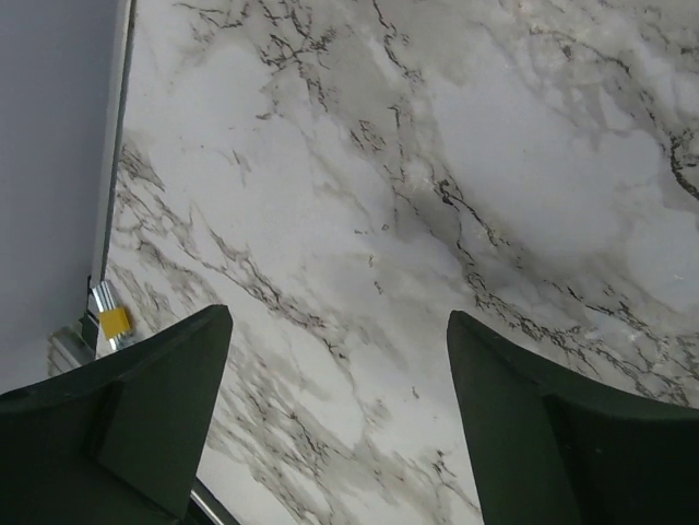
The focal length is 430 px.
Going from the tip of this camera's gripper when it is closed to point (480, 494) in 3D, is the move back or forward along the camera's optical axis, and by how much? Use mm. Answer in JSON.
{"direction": "back", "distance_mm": 36}

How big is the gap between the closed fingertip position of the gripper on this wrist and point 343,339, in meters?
0.066

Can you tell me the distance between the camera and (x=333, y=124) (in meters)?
0.174

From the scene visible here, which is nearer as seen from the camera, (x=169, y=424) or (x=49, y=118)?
(x=169, y=424)

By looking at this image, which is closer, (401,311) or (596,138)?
(596,138)

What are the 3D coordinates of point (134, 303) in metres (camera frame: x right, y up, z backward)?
(-0.158, -0.026, -0.309)

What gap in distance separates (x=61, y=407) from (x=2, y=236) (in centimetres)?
31.1

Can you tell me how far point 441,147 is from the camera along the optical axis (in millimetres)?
154

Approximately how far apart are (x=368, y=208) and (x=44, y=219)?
273 mm

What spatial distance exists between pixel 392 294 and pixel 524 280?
56mm

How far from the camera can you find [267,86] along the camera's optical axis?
184 millimetres

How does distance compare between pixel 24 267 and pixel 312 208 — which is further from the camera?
pixel 24 267

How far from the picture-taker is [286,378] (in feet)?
0.810

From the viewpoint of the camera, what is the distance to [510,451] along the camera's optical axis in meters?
0.092

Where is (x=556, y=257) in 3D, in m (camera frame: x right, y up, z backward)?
(0.070, 0.003, -0.146)

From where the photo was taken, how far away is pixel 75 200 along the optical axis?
0.326m

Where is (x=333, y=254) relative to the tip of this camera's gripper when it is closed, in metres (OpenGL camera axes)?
(-0.002, 0.025, -0.048)

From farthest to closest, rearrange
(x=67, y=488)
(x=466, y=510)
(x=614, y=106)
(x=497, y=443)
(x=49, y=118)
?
1. (x=49, y=118)
2. (x=466, y=510)
3. (x=614, y=106)
4. (x=497, y=443)
5. (x=67, y=488)

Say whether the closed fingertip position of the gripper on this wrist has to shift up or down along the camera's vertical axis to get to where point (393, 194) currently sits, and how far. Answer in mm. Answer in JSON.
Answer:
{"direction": "up", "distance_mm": 48}

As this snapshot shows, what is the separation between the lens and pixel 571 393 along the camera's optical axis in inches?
3.09

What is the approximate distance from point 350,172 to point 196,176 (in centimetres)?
9.7

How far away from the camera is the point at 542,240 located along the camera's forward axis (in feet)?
0.482

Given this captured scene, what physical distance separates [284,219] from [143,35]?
0.118 m

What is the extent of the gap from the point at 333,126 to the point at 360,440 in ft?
0.532

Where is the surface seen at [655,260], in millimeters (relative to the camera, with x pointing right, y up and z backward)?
(94, 2, -131)

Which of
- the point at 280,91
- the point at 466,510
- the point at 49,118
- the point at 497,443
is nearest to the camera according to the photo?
the point at 497,443

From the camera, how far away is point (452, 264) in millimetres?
168
